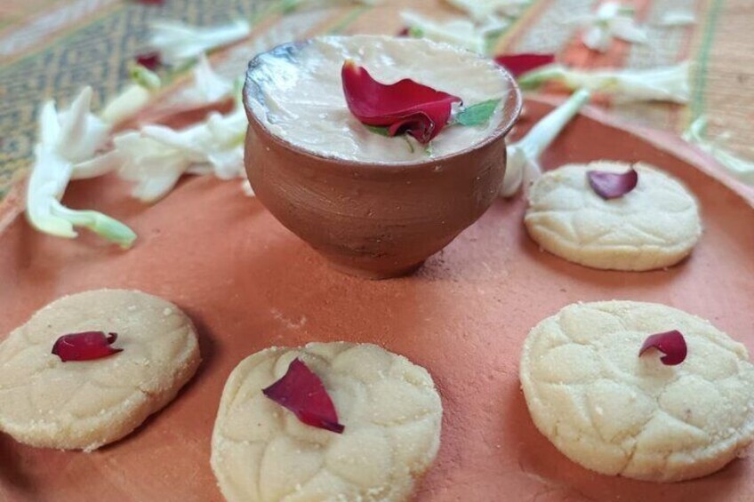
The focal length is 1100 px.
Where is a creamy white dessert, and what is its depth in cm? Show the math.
Location: (387, 60)
Edge pixels: (248, 96), (508, 91)
Size in pixels = √((508 − 248)² + (96 − 91)²) = 260 px
True size ≈ 6.9 cm
Distance from the camera = focal length × true size ÷ size in pixels = 1100 × 6.9 ÷ 260 = 29.2 cm
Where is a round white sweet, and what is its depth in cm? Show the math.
Location: (613, 221)
Edge pixels: (526, 211), (701, 228)
Size in pixels = √((701 − 526)² + (228 − 211)²) = 176 px
True size ≈ 5.0 cm
Distance from the camera = focal length × true size ÷ size in pixels = 1100 × 5.0 ÷ 176 = 31.2 cm
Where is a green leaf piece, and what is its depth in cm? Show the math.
Location: (477, 113)
Edge pixels: (453, 123), (499, 103)
Size in pixels = √((499 − 453)² + (123 − 103)²) = 50 px
True size ≈ 1.3 cm
Distance from the camera = focal length × true size ÷ size in pixels = 1100 × 1.3 ÷ 50 = 28.6 cm
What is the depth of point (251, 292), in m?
0.305
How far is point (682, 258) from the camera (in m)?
0.313
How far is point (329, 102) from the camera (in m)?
0.288
